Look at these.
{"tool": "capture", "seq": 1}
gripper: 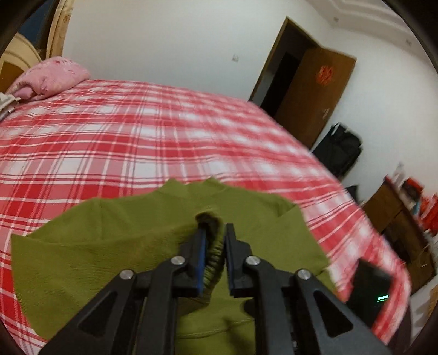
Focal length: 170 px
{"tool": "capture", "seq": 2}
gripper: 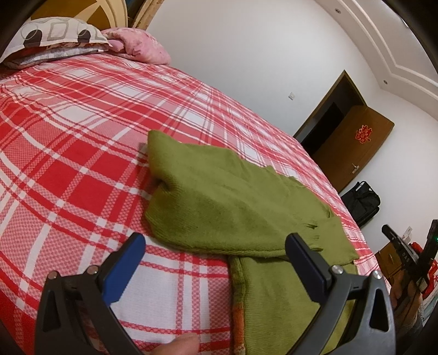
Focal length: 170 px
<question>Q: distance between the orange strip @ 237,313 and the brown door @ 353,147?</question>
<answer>297.4 cm.</answer>
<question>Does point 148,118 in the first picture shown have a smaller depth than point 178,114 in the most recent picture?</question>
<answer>No.</answer>
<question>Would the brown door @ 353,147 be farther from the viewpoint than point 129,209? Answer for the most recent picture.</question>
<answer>Yes.</answer>
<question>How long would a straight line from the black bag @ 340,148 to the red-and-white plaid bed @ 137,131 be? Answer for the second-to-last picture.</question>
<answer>223.5 cm.</answer>
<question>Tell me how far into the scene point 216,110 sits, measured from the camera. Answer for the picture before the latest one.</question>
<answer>79.9 cm.</answer>
